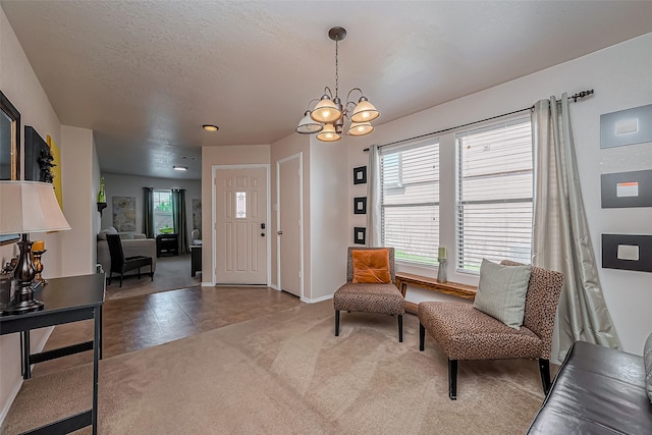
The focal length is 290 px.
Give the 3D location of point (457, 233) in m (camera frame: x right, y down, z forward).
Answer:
(1.41, 0.17, 3.06)

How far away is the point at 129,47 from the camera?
79.3 inches

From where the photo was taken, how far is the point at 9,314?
1.29m

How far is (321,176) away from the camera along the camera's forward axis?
3994 millimetres

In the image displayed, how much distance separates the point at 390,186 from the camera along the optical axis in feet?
12.4

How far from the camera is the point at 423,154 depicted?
134 inches

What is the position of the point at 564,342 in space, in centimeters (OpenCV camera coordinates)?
(188, 98, 225)

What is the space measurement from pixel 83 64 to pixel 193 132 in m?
1.80

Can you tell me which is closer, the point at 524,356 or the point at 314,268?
the point at 524,356

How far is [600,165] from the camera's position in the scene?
216 centimetres

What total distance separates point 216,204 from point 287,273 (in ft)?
5.66

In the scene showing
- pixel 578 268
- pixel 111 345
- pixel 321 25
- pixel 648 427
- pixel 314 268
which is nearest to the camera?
pixel 648 427

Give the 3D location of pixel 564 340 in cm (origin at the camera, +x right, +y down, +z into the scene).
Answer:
(188, 97, 225)

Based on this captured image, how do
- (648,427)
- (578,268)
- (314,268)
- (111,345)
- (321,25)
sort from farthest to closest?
1. (314,268)
2. (111,345)
3. (578,268)
4. (321,25)
5. (648,427)

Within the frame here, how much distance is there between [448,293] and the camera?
2969 mm

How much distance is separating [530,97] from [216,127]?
3507 mm

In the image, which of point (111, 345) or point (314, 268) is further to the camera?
point (314, 268)

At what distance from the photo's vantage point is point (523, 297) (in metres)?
2.02

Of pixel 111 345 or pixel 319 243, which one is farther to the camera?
pixel 319 243

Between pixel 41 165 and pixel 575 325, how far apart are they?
14.5ft

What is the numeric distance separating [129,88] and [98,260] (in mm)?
3704

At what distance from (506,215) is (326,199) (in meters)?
2.19

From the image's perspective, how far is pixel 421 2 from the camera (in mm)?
1624
